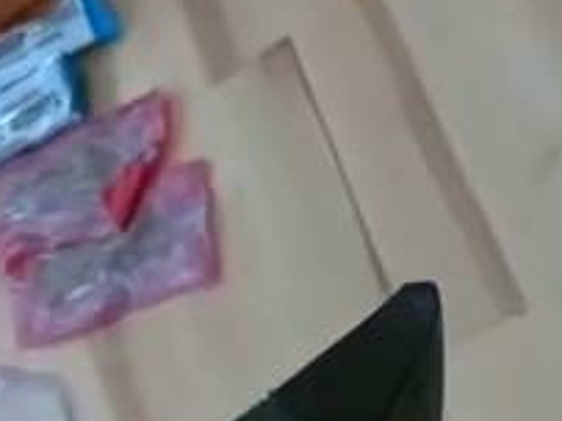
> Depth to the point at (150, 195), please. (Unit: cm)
41 centimetres
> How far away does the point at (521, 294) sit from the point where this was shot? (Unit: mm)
300 millimetres
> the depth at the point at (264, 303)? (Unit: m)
0.36 metres
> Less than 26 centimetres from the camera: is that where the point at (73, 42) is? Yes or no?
no
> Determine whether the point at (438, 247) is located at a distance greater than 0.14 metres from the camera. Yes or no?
yes
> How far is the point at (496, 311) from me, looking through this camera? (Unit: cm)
30 centimetres
